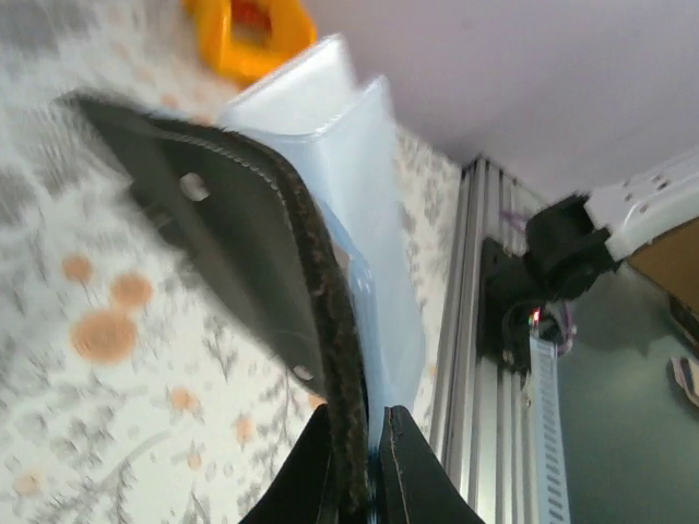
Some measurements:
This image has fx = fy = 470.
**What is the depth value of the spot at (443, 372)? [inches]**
18.3 inches.

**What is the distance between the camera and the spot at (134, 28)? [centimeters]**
I'd estimate 51.9 centimeters.

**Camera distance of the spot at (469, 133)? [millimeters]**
Looks like 778 millimeters.

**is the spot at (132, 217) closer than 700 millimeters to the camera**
Yes

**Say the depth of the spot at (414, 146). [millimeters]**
Estimated at 697 millimeters.

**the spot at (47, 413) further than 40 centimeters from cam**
No

